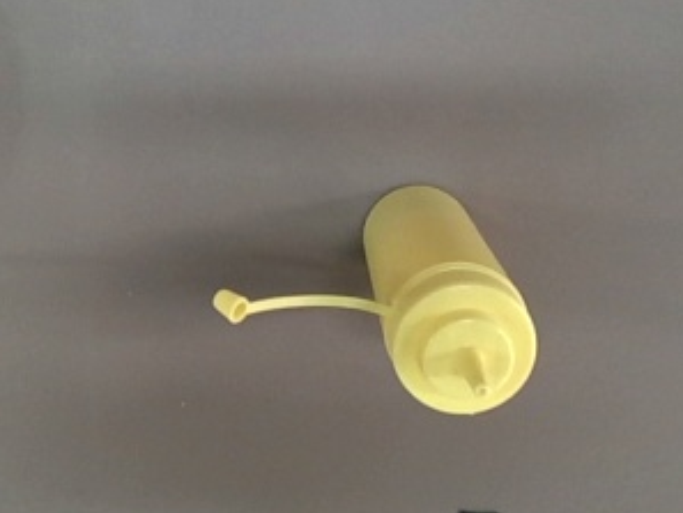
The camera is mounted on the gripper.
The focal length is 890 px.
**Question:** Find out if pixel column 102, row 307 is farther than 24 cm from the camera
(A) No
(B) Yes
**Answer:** (B)

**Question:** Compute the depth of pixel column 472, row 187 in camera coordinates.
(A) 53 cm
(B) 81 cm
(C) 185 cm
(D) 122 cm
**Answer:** (A)

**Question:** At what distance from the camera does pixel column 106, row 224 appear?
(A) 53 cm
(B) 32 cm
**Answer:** (A)

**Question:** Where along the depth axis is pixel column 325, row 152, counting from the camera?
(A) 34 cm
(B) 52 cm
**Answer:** (B)

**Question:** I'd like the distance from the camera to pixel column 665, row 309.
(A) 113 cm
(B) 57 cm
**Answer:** (B)

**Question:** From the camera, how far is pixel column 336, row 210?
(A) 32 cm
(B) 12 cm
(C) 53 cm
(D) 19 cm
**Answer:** (C)

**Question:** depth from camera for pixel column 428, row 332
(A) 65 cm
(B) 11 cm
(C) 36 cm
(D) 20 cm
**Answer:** (C)

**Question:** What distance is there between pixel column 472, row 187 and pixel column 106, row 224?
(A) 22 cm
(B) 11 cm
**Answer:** (A)

